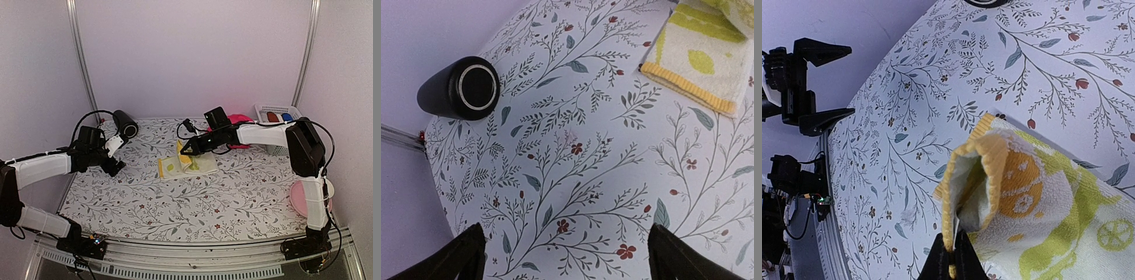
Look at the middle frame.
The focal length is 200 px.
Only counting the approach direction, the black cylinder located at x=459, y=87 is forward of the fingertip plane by 0.18 metres.
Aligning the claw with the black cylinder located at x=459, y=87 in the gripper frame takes 0.15 metres to the left and 0.05 metres up.
